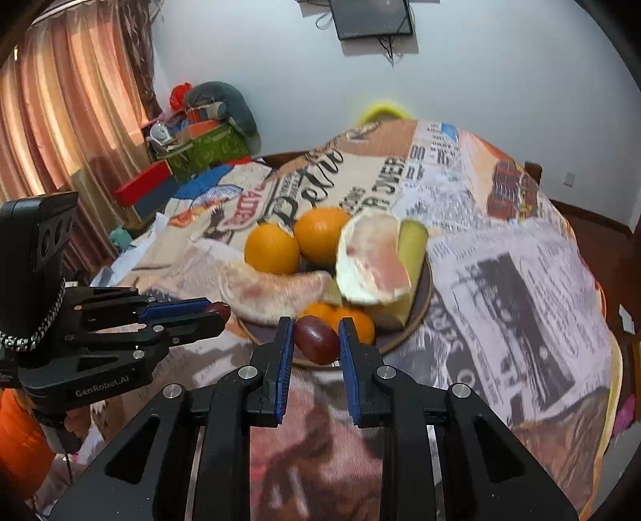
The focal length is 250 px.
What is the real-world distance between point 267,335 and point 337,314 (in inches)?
2.77

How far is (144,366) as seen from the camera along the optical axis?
0.314 ft

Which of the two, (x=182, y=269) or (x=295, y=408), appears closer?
(x=295, y=408)

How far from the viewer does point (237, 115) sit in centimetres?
138.0

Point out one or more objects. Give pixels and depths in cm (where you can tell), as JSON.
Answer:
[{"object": "mandarins", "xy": [357, 319]}, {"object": "oranges", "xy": [272, 248], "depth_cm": 22.3}]

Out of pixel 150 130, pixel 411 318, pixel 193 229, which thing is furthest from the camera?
pixel 150 130

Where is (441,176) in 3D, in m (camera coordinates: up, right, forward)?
(0.164, 0.236, 0.391)

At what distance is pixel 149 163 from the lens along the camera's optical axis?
142.6cm

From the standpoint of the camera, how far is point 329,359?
4.27 inches

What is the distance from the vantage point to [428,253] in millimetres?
243

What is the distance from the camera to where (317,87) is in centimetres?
119.7

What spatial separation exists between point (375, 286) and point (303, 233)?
104 mm

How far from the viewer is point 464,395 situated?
2.38 inches

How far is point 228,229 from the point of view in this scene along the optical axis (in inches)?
13.54

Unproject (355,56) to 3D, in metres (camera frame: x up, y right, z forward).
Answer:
(1.142, 0.231, 0.980)

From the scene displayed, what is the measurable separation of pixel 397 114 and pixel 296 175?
3.579 feet

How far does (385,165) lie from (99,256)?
1906 mm

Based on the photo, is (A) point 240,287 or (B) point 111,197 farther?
(B) point 111,197
